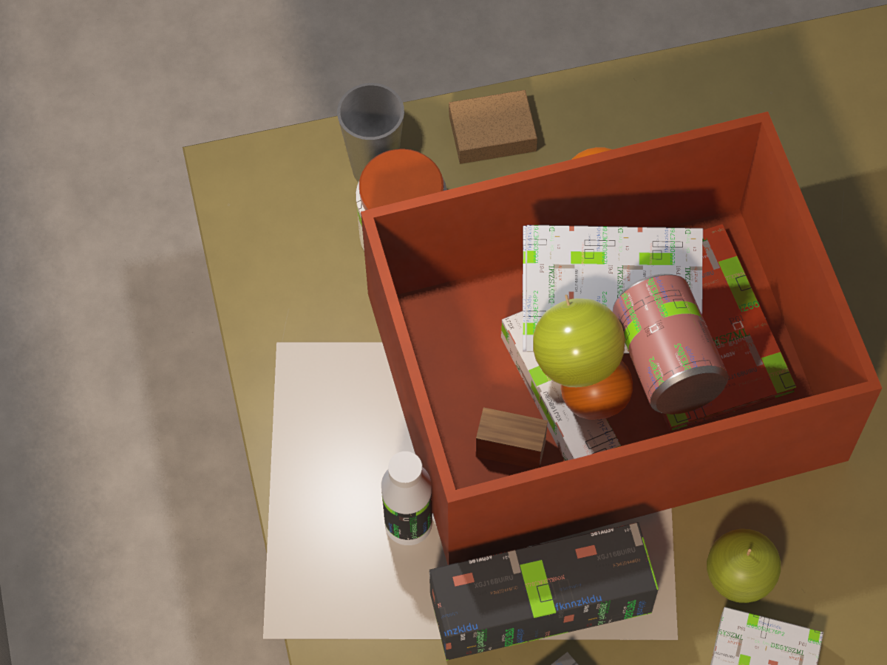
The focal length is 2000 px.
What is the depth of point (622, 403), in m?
1.85
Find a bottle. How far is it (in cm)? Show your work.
Location: (406, 499)
Edges: (382, 499), (431, 497)
Size in pixels = sqrt((431 - 382)**2 + (499 - 497)**2) = 49 px
Actual size ~ 4.4 cm
Distance = focal length * actual size / size in pixels = 2000 * 4.4 / 49 = 179.6 cm
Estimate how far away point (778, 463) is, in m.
1.87
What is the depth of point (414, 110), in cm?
210.0
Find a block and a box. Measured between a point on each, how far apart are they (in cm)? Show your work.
Block: pixel (511, 438), depth ~ 188.1 cm
Box: pixel (542, 590), depth ~ 179.3 cm
Gap across the image ~ 13.4 cm
Depth gap = 188.1 - 179.3 = 8.8 cm
Straight-line distance = sqrt(gap across the image**2 + depth gap**2) = sqrt(13.4**2 + 8.8**2) = 16.0 cm
